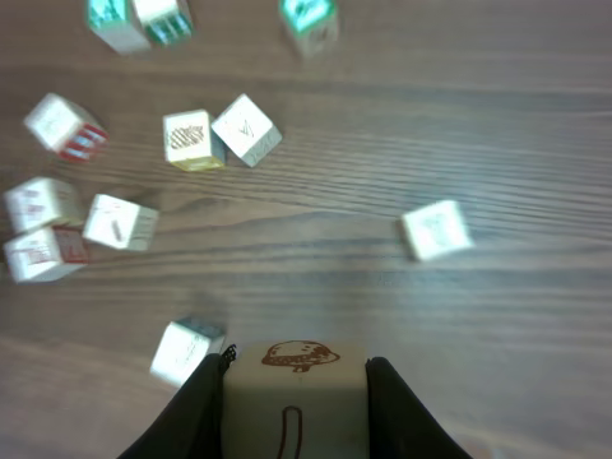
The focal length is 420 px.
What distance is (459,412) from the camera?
0.25 metres

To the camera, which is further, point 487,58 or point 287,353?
point 487,58

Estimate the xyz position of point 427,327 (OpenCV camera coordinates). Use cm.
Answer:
(7.7, 6.2, 26.2)

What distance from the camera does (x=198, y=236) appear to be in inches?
11.58

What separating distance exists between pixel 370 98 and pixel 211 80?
0.12 m

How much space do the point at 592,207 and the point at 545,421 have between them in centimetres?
13.3

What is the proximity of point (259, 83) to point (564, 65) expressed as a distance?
0.666 ft

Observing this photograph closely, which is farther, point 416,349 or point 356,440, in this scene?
point 416,349

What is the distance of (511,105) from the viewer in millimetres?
266

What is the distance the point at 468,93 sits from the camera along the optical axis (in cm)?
27.1

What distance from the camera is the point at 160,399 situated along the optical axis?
0.29 m

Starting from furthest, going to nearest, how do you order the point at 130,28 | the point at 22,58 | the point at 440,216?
the point at 22,58, the point at 130,28, the point at 440,216

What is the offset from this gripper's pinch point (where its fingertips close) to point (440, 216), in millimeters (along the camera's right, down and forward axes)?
(77, -42, 143)

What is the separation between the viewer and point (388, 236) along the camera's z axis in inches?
10.69

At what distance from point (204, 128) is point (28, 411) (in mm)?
245

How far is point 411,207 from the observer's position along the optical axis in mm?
271

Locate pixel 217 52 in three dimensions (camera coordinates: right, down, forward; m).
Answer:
(-0.066, -0.131, 0.306)

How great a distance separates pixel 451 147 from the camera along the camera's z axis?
27.0 cm

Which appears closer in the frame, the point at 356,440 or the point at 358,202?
the point at 356,440

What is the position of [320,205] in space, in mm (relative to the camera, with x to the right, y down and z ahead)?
(10, -16, 281)

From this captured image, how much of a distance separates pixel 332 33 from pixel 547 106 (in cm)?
14.9

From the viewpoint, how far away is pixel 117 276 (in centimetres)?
30.2

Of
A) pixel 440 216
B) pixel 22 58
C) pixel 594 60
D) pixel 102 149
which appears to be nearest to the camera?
pixel 440 216

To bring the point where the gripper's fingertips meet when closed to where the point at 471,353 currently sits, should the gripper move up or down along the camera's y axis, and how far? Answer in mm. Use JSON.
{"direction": "down", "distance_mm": 43}

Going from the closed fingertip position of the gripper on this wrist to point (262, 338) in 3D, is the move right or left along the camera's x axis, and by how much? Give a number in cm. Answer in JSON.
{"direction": "left", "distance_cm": 3.0}

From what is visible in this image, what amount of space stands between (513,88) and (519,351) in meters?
0.17

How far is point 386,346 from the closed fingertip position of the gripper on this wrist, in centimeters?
18.2
